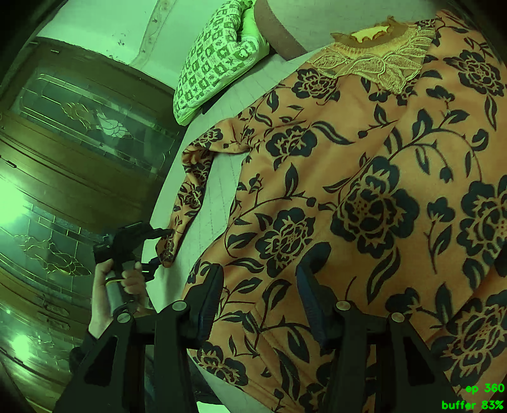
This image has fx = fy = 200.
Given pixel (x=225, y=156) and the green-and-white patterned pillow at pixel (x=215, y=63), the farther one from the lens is the green-and-white patterned pillow at pixel (x=215, y=63).
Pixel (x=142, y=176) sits one hundred five centimetres from the camera.
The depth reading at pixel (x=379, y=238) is eleven centimetres.
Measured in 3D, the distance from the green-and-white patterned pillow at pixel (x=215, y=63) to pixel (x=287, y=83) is thirty-three centimetres.
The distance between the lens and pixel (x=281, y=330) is twelve centimetres.
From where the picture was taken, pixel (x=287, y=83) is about twenty-five centimetres away.
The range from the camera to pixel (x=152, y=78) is eighty-eight centimetres.
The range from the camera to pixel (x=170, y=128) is one hundred nine centimetres.
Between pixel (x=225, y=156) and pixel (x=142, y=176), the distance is ninety-six centimetres.
